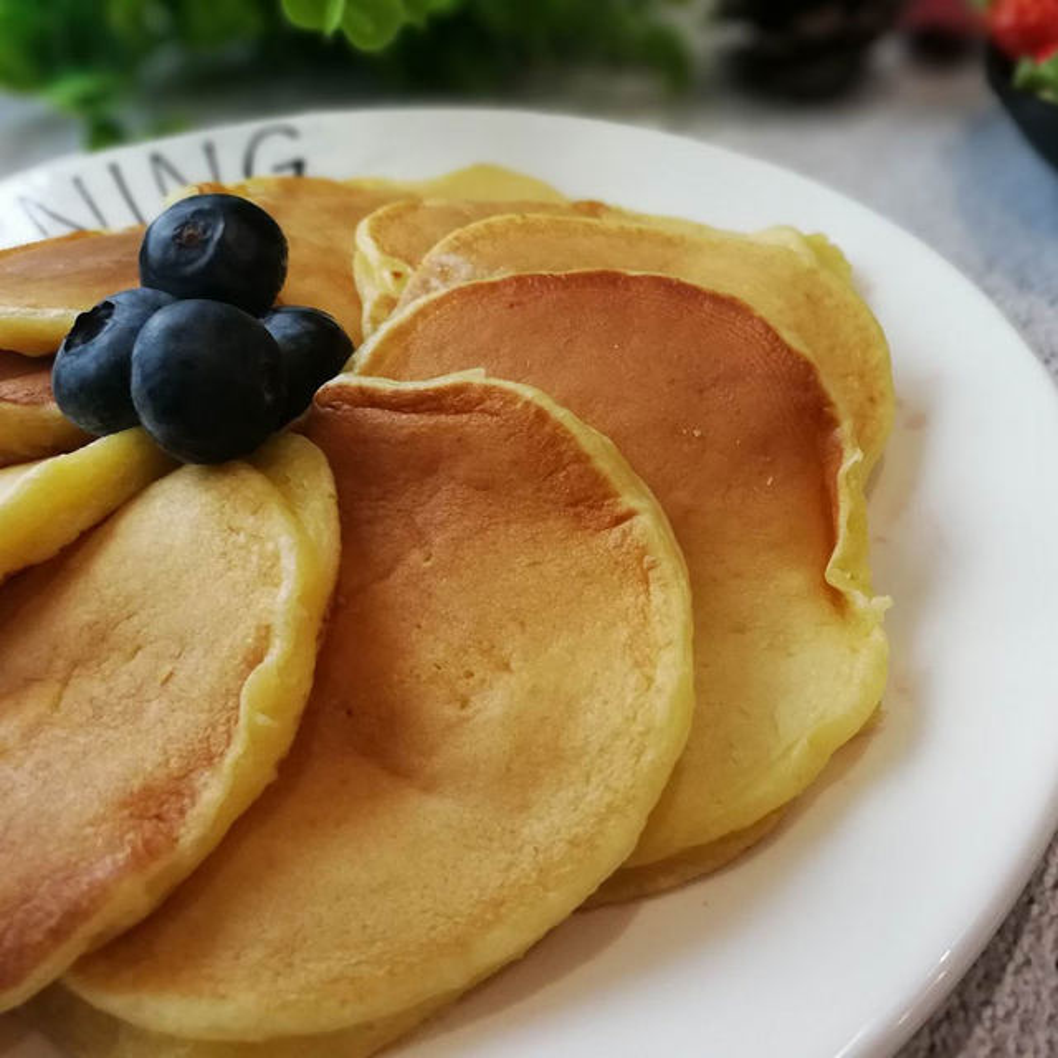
### Find the distance between the blueberry seen at (207,381) and the camera.
A. 11 inches
B. 7 inches
C. 26 inches
D. 17 inches
B

### If you measured straight from the blueberry cluster seen at (200,338) to the spot at (660,901) with a ruler, what would you get?
A. 2 inches
B. 5 inches
C. 10 inches
D. 3 inches
D

### Please tell me the depth of the blueberry cluster as seen from the camera.
A. 12 inches
B. 5 inches
C. 19 inches
D. 7 inches
D

### The pancake seen at (433,733) is how far from the spot at (161,716)? Give it in inches. A rough figure will do.
1 inch

### From the camera, how far is the pancake seen at (433,733)?
A. 14 inches
B. 7 inches
C. 4 inches
D. 26 inches
B

